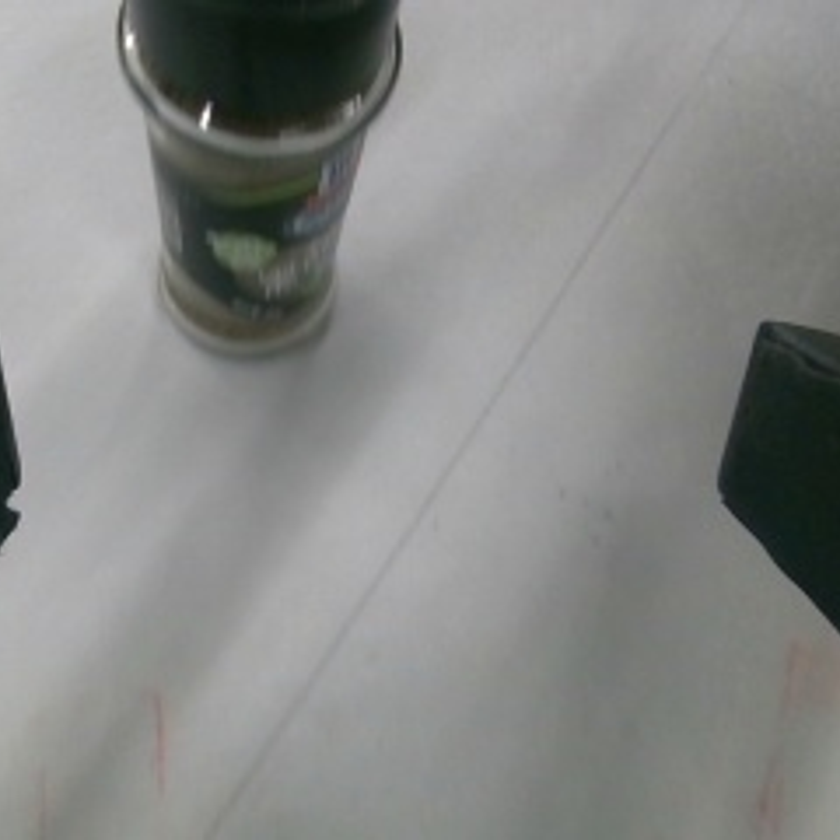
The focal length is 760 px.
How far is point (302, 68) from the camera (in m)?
0.098
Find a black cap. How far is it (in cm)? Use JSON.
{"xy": [274, 61], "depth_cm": 9.6}
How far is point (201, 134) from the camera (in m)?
0.109
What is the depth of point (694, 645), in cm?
16.7
